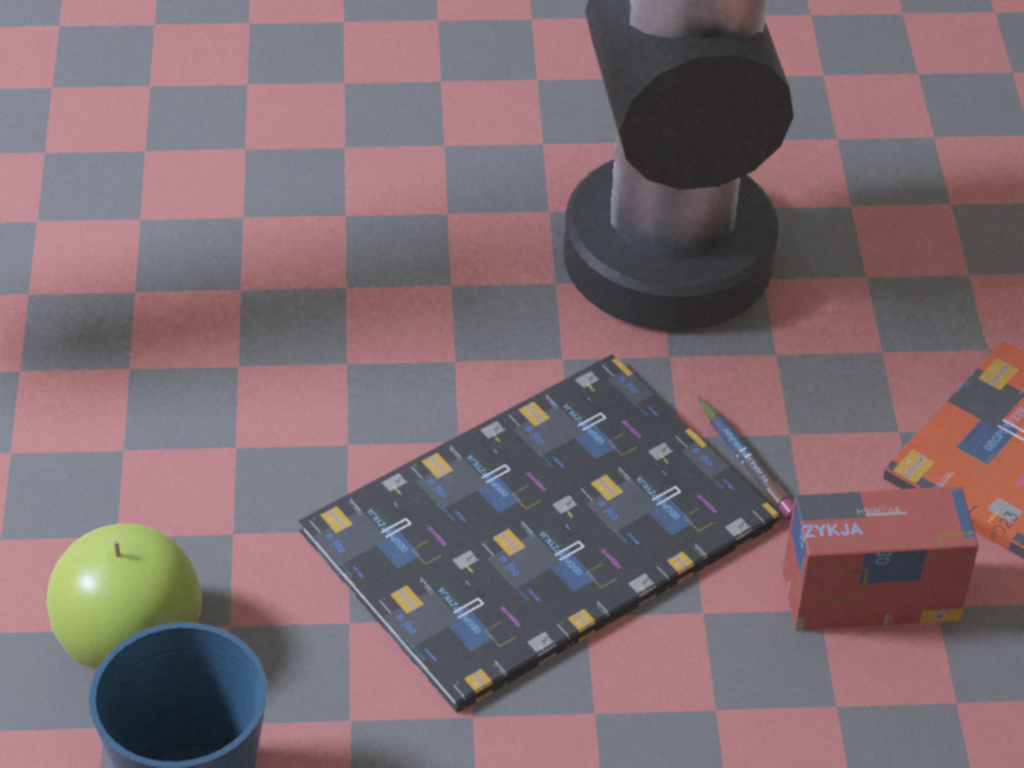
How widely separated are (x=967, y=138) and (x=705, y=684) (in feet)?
1.47

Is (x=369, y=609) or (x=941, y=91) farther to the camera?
(x=941, y=91)

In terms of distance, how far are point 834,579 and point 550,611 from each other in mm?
142

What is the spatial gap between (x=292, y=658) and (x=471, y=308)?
26.1 cm

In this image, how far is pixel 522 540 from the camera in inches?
49.99

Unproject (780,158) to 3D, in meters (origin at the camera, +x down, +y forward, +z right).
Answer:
(-0.136, 1.488, 0.162)

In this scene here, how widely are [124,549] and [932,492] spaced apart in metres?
0.40

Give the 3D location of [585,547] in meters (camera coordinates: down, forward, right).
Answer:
(0.084, 1.267, 0.038)

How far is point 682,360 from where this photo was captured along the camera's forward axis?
1.37 meters

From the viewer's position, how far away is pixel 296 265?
55.74 inches

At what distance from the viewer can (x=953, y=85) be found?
153.8cm

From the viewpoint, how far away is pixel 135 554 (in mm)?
1182

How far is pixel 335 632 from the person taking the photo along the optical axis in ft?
4.06

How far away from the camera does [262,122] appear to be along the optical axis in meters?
1.50

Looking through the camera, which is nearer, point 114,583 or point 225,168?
point 114,583

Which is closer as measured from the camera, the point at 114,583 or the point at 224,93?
the point at 114,583

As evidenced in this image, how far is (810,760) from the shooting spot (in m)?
1.19

